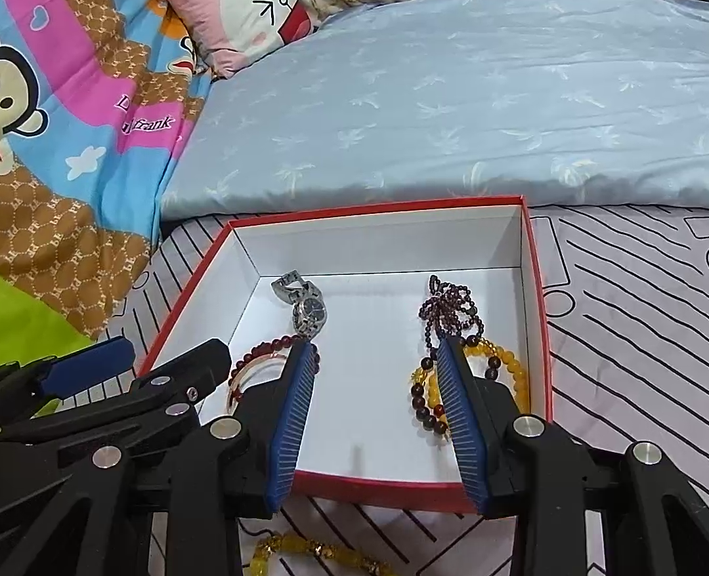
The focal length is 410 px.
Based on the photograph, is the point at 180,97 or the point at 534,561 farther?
the point at 180,97

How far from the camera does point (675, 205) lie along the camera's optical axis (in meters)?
0.267

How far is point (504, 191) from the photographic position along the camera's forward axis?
0.315 metres

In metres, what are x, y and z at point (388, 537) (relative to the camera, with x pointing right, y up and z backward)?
(0.016, -0.134, -0.188)

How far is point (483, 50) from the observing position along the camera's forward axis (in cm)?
53.2

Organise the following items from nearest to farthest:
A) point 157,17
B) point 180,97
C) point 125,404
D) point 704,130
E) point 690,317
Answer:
point 125,404 → point 690,317 → point 704,130 → point 180,97 → point 157,17

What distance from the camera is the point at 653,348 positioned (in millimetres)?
206

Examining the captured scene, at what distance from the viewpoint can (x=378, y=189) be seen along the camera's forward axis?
0.349m

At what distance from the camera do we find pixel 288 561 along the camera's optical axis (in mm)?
189

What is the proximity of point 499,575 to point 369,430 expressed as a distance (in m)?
0.116

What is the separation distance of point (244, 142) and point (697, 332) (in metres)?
0.515

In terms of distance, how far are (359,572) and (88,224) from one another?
46.3cm

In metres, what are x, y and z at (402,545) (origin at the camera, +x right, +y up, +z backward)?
(0.023, -0.136, -0.183)

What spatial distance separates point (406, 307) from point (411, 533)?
0.157 meters

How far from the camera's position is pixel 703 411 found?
16.6 cm

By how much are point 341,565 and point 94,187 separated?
19.31 inches

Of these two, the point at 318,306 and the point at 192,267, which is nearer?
the point at 318,306

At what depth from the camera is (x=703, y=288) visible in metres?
0.215

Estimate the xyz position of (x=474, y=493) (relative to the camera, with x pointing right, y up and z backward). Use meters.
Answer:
(0.024, -0.043, -0.074)

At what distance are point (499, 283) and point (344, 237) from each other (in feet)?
0.389

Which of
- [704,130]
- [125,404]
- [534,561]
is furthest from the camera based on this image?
[704,130]

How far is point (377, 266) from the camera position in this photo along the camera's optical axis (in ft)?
1.035
